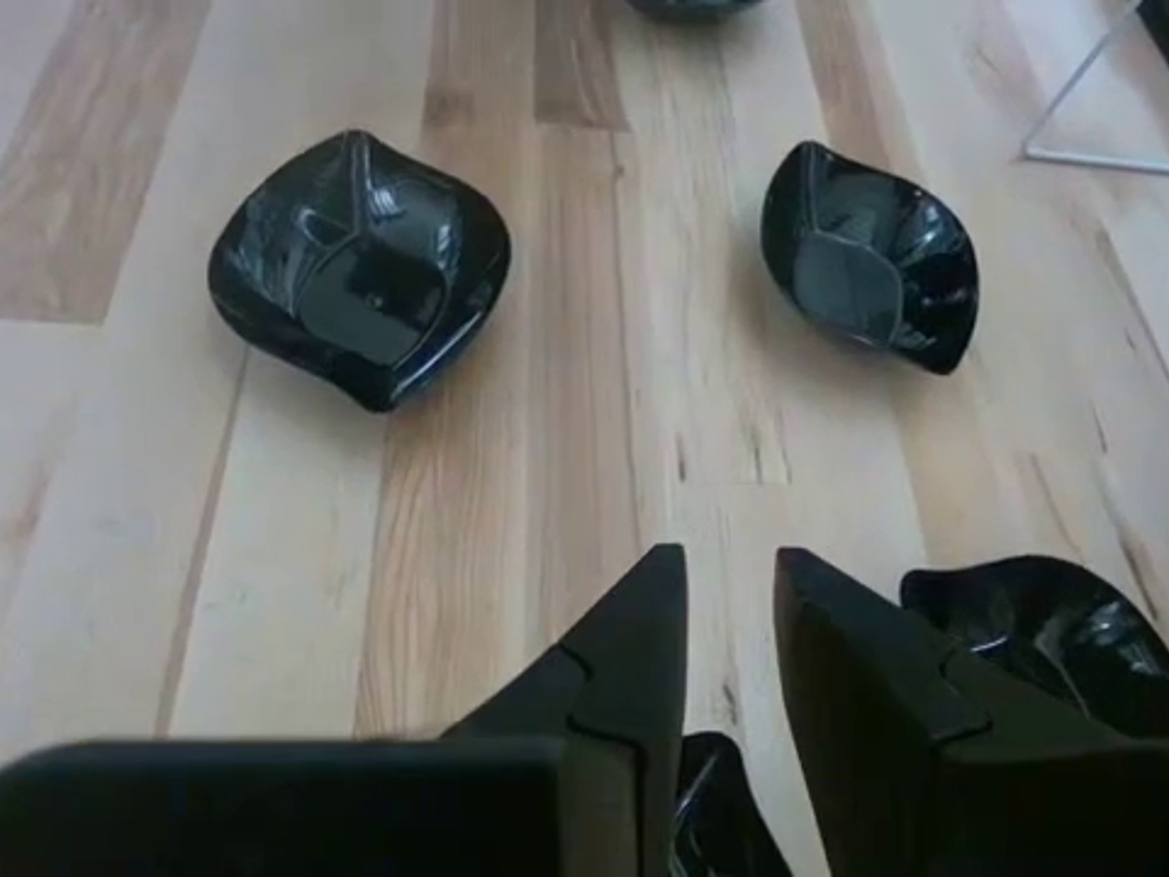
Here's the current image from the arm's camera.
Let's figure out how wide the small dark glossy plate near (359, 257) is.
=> approx. 3.3 inches
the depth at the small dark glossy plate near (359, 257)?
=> approx. 10.1 inches
